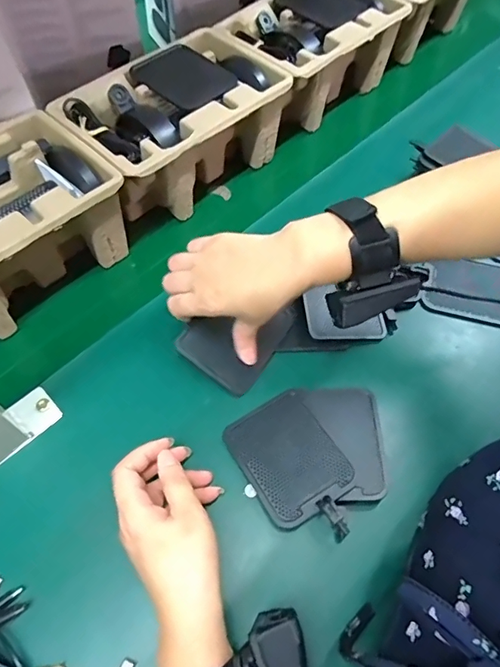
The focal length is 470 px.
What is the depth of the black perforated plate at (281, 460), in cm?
37.8
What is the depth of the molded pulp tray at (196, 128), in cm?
53.6
